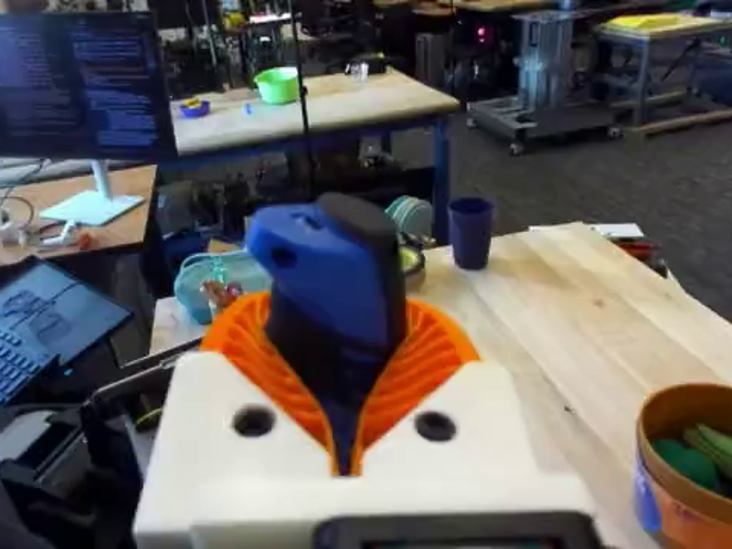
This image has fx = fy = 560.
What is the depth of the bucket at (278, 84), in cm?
244.0
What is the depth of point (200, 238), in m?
2.64
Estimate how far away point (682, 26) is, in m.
3.60
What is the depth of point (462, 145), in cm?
397.7
